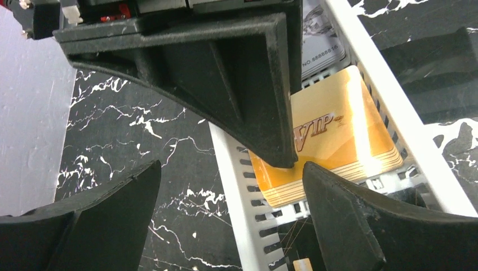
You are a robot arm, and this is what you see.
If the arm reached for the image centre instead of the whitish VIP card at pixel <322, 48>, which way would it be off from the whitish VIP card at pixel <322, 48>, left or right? left
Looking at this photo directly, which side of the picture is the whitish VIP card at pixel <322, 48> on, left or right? right
